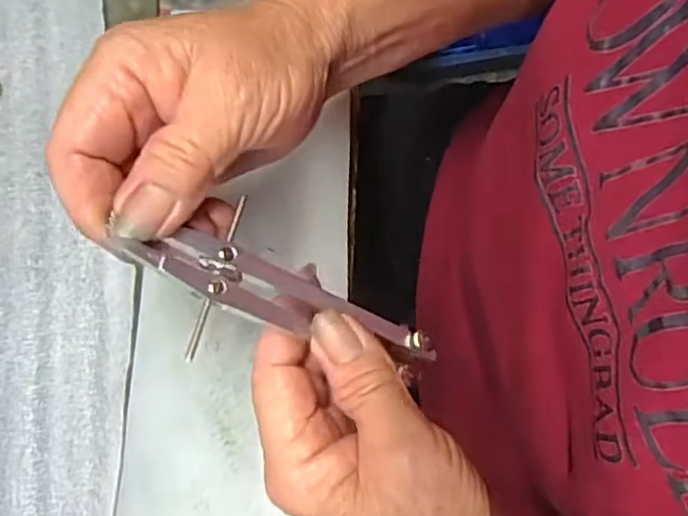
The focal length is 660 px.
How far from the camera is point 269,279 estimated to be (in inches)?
8.56

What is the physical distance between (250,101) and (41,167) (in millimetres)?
174

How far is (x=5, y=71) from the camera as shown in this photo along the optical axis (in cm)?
33.9

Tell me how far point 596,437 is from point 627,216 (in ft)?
0.253

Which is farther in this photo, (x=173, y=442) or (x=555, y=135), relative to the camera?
(x=173, y=442)

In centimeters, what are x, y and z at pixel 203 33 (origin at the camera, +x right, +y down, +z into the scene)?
(-4.2, -6.8, 20.2)

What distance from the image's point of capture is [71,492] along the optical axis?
0.934 ft

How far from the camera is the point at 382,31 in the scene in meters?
0.250

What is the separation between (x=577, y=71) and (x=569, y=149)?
0.98 inches

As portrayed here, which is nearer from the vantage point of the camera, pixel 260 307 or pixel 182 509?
pixel 260 307

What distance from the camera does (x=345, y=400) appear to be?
0.211 m

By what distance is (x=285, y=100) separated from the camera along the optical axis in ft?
0.683

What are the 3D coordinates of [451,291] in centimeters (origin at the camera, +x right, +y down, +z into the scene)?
(6.0, 1.8, 35.9)

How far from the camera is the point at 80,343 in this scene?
0.302 m

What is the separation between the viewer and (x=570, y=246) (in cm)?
22.3

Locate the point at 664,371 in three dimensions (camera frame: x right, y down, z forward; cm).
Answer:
(9.0, 3.2, 18.2)

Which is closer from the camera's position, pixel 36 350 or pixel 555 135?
pixel 555 135

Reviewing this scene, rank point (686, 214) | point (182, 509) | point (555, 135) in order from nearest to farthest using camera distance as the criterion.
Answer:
point (686, 214) → point (555, 135) → point (182, 509)

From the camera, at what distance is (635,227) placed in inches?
7.48

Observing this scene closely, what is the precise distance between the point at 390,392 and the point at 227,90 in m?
0.104

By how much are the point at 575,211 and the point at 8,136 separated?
0.888ft

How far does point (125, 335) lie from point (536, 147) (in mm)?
192

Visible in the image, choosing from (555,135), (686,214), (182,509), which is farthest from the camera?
(182,509)
